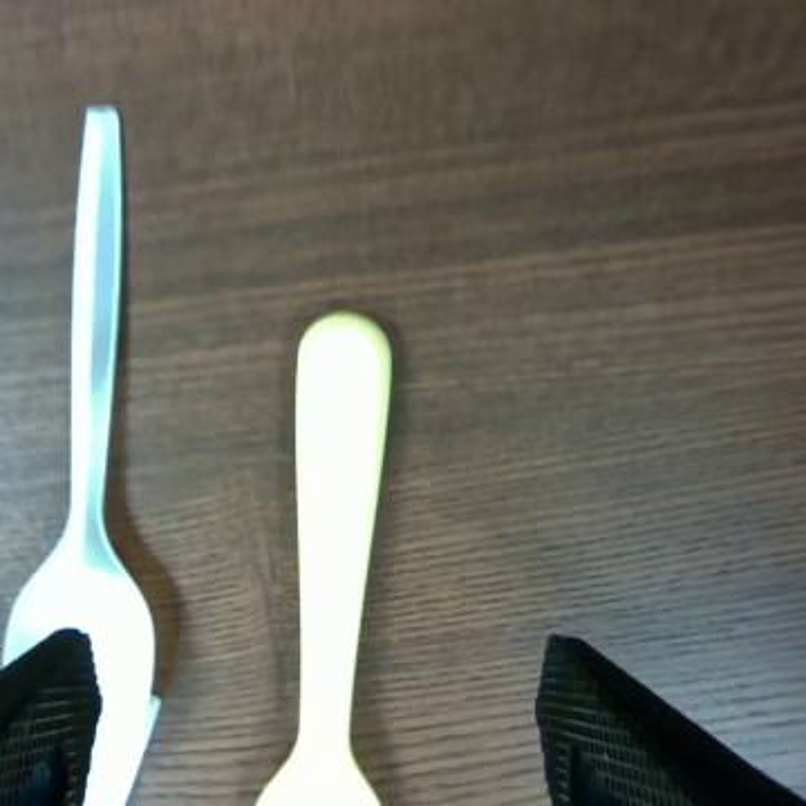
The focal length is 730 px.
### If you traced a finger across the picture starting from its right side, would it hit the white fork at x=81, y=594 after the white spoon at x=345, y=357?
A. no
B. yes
B

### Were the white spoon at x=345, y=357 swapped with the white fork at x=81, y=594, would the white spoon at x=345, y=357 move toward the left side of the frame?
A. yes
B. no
A

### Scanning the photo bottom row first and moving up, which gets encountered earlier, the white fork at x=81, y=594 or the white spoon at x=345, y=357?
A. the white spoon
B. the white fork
B

